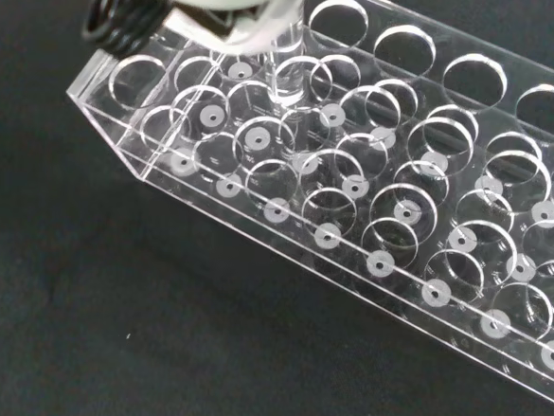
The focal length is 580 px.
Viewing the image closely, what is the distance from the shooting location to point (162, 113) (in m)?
0.238

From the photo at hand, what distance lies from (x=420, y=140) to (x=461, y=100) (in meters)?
0.027

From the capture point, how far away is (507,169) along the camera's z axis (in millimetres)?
244

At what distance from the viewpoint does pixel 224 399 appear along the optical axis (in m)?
0.224

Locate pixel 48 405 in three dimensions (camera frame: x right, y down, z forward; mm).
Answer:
(-89, 77, 228)

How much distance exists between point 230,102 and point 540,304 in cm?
15.3

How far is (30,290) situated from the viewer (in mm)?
242

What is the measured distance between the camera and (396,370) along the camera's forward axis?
224 mm

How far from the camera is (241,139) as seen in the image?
0.255 metres

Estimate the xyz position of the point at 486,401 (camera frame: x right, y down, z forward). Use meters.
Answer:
(0.078, 0.072, 0.219)

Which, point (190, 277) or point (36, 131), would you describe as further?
point (36, 131)

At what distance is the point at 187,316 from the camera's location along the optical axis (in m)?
0.235

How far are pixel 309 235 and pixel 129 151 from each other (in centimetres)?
8.0

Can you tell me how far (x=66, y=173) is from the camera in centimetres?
25.7

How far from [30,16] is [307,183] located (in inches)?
6.34

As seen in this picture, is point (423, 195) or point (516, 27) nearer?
point (423, 195)

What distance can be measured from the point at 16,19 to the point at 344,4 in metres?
0.175

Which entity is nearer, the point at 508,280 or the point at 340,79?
the point at 508,280

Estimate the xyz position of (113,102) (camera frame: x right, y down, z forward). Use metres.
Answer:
(-0.057, -0.037, 0.201)

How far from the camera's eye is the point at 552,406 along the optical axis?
0.217 metres

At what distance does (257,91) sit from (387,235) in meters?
0.087
